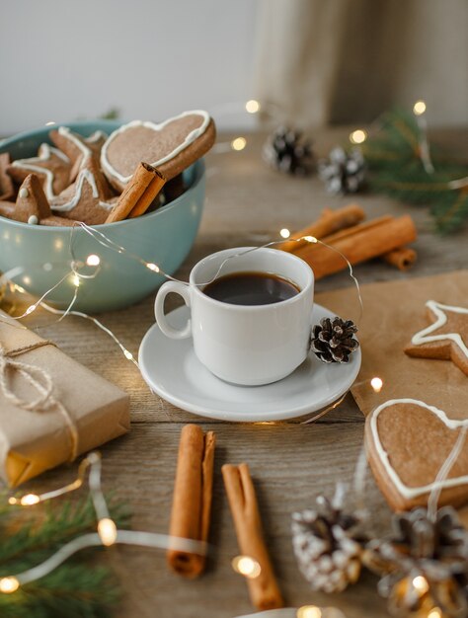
the white saucer at column 239, row 400 max extent ... 116 mm.
the gingerbread cookie at column 157, row 146 max extent ... 75 mm.
estimated width of the cinnamon stick at column 193, row 498 ... 18 mm.
